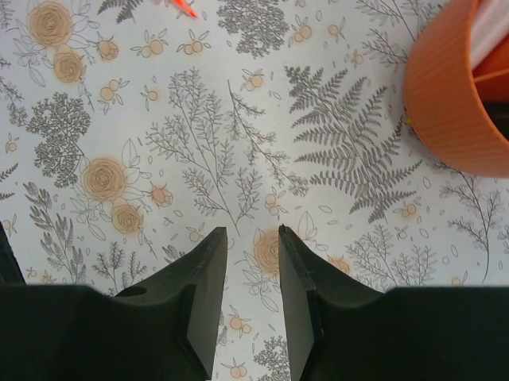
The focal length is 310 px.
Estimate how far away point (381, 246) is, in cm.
28.0
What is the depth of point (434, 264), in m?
0.28
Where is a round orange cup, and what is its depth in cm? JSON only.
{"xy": [451, 122], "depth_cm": 20.1}
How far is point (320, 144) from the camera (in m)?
0.28
